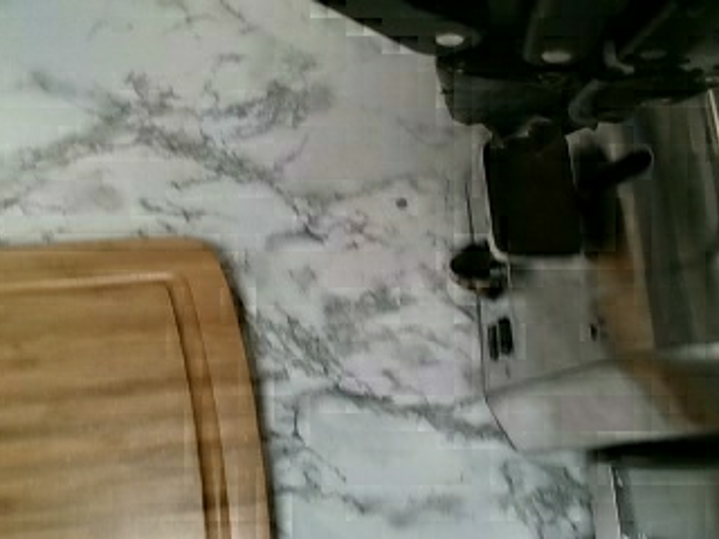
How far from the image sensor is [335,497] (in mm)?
321

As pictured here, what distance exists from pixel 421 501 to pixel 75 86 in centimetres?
26.7

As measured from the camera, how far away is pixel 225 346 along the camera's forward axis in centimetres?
31.5

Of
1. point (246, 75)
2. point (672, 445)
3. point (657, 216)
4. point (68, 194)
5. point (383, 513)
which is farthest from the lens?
point (246, 75)

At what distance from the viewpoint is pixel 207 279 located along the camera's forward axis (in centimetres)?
32.2

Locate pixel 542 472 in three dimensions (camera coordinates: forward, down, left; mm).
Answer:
(331, 98, -88)

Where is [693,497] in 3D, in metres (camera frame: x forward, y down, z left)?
(0.233, 0.078, -0.114)

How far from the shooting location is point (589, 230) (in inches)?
8.09

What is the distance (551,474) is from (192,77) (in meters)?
0.270

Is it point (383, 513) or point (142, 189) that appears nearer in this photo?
point (383, 513)

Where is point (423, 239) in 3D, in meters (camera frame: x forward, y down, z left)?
(0.355, -0.016, -0.033)

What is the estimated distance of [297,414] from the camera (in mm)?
329

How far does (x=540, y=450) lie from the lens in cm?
28.1

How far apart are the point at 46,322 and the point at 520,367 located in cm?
20.4

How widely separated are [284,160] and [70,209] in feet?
0.343

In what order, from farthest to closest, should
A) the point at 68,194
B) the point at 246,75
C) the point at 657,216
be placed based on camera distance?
the point at 246,75 → the point at 68,194 → the point at 657,216

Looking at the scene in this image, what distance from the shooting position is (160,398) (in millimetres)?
308

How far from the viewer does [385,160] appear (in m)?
0.362

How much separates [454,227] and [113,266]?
16.6 centimetres

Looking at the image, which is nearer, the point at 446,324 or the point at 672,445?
the point at 672,445

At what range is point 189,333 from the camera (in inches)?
12.47

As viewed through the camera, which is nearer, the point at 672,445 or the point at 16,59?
the point at 672,445

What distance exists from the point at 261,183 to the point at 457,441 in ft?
0.527
